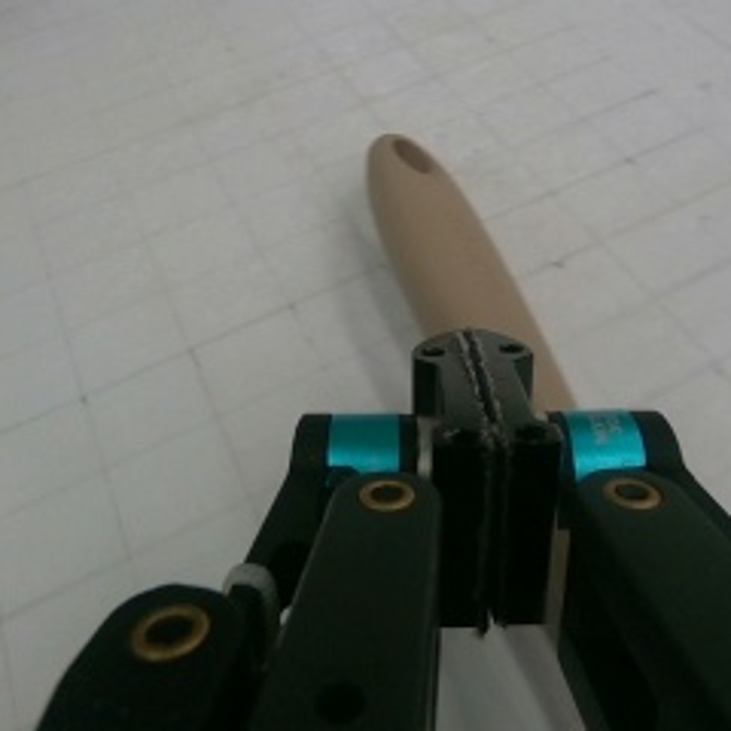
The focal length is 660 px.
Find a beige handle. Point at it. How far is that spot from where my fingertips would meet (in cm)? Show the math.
Where the fingertips would meet: pixel (451, 403), depth ~ 11.2 cm
Beige handle: pixel (455, 278), depth ~ 11.5 cm
Forward = object depth - fingertip depth = 11.5 - 11.2 = 0.3 cm
Right of the fingertips ~ 0.1 cm
Down from the fingertips ~ -2.1 cm
Distance = sqrt(forward**2 + right**2 + down**2) = sqrt(0.3**2 + 0.1**2 + (-2.1)**2) = 2.1 cm
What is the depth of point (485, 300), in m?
0.112
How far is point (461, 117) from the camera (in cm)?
18.2
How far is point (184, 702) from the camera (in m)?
0.050
